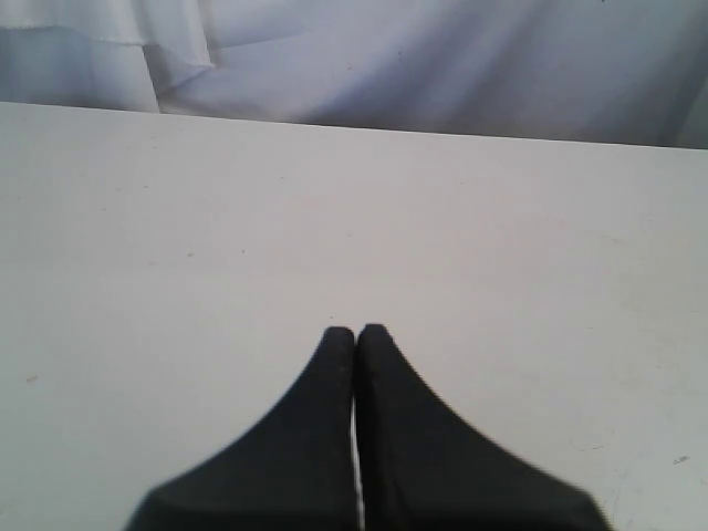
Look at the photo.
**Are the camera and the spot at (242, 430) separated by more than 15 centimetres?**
Yes.

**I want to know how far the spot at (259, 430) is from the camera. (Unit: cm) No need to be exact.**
7 centimetres.

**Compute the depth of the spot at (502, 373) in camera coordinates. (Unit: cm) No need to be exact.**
35 centimetres.

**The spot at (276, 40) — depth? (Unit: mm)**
747 millimetres.

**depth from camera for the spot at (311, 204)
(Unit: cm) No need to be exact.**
52 centimetres.

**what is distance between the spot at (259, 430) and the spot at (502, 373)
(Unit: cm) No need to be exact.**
30 centimetres.

